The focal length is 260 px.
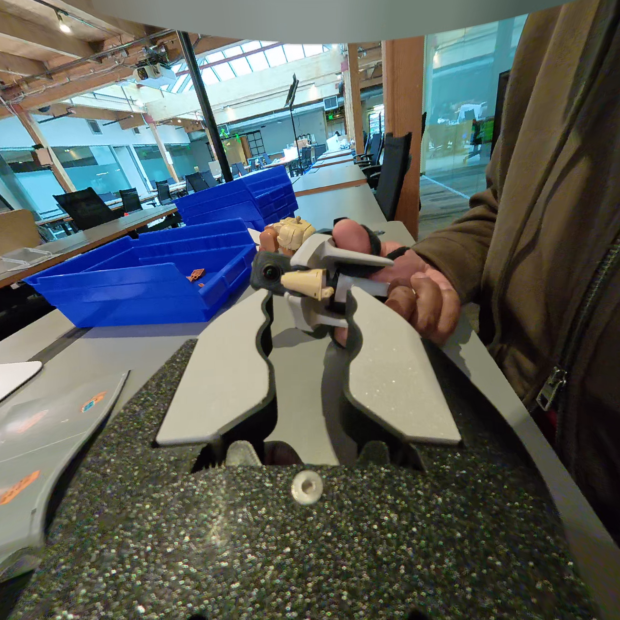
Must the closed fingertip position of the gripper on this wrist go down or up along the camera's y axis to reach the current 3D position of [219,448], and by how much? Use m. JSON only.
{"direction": "down", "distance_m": 0.043}

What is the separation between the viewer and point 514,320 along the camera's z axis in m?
0.216

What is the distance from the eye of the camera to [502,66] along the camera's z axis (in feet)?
12.150

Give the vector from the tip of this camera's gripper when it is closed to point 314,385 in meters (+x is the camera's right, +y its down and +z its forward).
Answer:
(0.005, 0.082, 0.105)

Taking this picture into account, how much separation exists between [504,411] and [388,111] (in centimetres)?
174.2

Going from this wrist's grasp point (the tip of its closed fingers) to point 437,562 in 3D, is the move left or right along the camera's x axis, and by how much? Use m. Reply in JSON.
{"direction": "right", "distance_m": 0.021}

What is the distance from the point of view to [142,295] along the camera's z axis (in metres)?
0.374

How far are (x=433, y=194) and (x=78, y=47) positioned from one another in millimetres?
6453

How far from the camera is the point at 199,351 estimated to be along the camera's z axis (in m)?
0.087

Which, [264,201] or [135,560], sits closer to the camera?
[135,560]

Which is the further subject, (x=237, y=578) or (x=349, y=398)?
(x=349, y=398)

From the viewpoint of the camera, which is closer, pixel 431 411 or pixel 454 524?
pixel 454 524

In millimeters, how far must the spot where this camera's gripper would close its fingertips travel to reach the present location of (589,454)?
189

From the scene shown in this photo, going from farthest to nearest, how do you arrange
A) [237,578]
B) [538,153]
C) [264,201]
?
[264,201], [538,153], [237,578]

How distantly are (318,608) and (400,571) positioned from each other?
0.52 inches

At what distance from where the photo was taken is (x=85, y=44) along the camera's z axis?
450.4 centimetres

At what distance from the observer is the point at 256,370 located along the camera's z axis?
80 mm

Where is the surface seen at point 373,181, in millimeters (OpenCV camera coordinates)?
(466, -947, 1920)

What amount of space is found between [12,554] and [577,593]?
0.857 ft

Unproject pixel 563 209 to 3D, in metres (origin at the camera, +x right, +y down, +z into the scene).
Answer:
(0.164, -0.065, 0.168)

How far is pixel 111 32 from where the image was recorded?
170.84 inches

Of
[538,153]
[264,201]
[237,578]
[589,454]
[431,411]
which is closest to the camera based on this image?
[237,578]

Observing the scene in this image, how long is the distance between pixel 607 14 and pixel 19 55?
8.124m

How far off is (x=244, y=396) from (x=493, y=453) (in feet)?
0.203

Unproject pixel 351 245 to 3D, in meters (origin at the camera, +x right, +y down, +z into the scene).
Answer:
(0.029, -0.046, 0.186)

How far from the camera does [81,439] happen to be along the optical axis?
228 mm

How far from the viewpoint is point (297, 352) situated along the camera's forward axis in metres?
0.295
